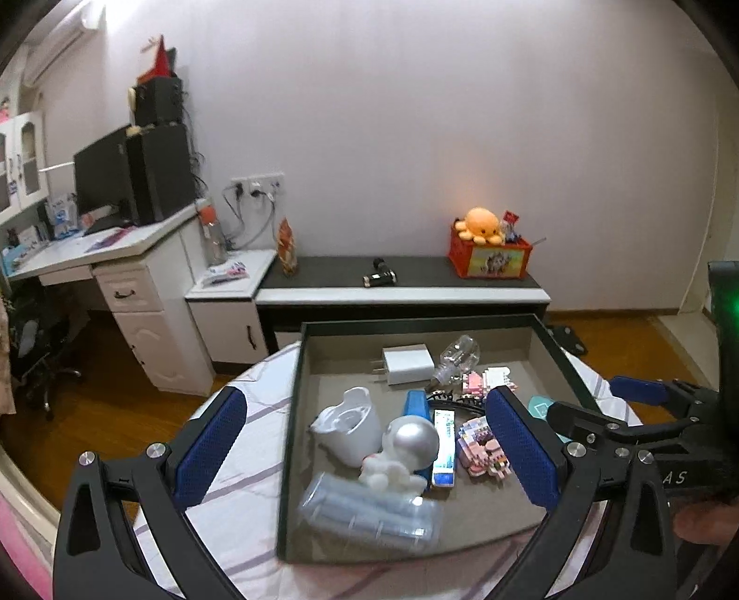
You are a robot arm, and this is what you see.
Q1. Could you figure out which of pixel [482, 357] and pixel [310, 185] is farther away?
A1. Pixel [310, 185]

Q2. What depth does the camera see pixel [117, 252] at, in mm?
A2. 666 mm

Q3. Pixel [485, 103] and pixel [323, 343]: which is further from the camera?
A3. Pixel [485, 103]

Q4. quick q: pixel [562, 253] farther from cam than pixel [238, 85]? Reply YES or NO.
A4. YES

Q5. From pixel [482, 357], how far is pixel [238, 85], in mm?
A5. 1292 mm

